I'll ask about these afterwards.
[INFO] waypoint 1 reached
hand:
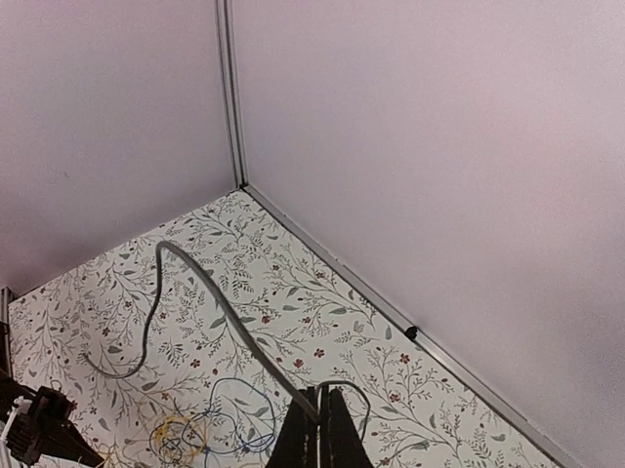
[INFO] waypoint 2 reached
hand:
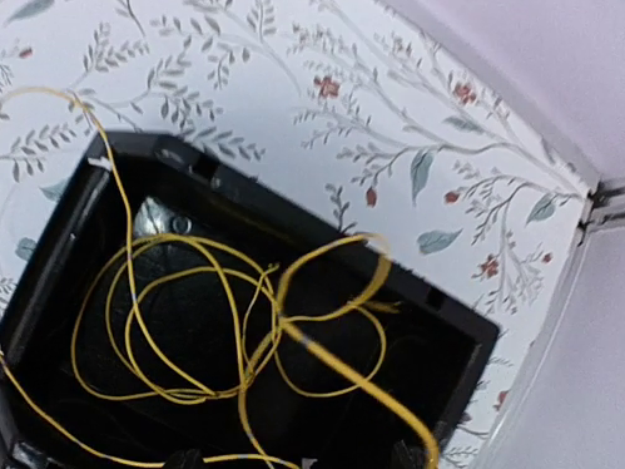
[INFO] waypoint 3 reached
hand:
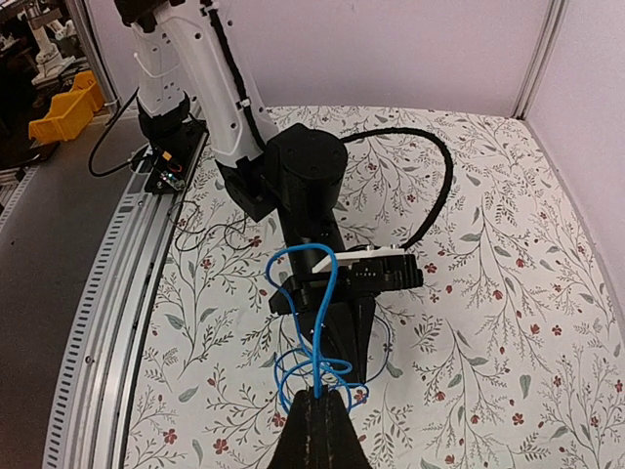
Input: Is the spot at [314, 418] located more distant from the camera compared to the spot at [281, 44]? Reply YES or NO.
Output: NO
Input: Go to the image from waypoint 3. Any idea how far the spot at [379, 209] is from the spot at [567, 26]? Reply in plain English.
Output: I get 57.8 cm.
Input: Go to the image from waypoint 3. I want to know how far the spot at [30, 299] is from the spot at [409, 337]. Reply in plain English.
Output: 59.2 cm
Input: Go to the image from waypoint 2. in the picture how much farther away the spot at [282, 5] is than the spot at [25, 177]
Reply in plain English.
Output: That's about 4.5 cm.
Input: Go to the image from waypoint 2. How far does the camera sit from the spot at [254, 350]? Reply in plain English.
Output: The depth is 19.9 cm.
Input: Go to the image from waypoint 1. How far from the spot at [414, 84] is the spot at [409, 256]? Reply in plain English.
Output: Just about 27.3 cm.
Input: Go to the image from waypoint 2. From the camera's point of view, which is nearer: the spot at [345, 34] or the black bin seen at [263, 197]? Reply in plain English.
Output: The black bin seen at [263, 197] sits closer.
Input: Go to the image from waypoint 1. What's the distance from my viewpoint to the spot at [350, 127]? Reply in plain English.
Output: Approximately 50.8 cm.
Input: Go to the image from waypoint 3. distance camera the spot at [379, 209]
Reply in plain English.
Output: 50.2 cm or so.
